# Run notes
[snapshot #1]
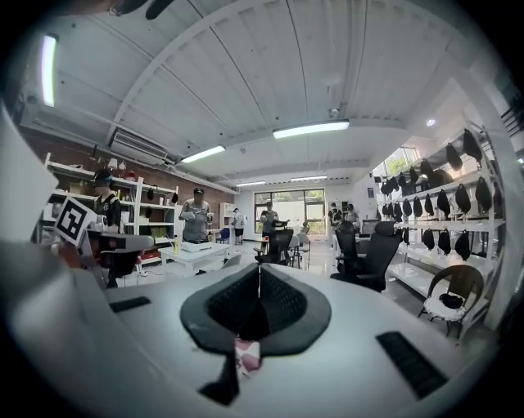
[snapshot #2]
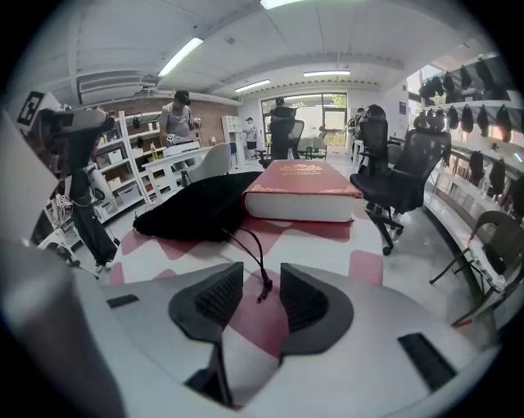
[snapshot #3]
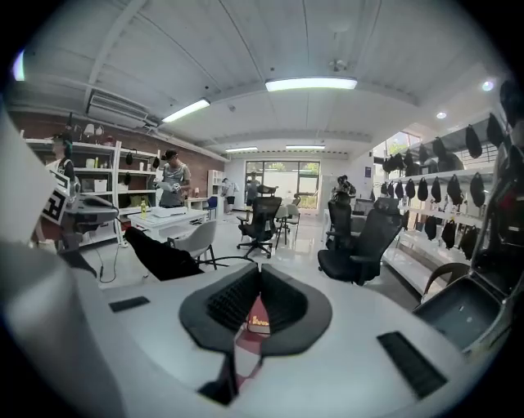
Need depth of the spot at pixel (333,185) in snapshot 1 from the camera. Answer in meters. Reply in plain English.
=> Somewhere near 4.65 m.
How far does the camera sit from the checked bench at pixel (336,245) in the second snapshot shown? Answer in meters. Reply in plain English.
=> Roughly 0.13 m.
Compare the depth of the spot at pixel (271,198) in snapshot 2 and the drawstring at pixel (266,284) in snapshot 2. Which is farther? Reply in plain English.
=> The farther one is the spot at pixel (271,198) in snapshot 2.
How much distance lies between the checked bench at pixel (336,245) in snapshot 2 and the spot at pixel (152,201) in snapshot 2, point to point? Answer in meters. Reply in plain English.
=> I'd say 2.94 m.
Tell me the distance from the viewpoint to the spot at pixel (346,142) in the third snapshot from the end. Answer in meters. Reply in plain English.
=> Estimated at 2.33 m.
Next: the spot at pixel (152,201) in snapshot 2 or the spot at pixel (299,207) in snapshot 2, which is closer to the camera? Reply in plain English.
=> Closer: the spot at pixel (299,207) in snapshot 2
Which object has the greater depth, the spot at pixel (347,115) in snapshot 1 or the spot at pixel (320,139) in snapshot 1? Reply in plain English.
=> The spot at pixel (320,139) in snapshot 1 lies farther out.
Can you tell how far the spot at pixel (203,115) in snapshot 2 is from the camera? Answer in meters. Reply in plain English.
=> Roughly 3.50 m from the viewpoint.
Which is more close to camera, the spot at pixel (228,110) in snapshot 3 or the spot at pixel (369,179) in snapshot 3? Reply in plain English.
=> The spot at pixel (228,110) in snapshot 3 is the nearer one.
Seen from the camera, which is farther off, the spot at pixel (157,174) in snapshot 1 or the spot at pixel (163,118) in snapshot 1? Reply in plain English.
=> The farther one is the spot at pixel (157,174) in snapshot 1.
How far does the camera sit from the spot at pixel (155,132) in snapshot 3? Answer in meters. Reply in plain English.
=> 2.32 m from the camera.
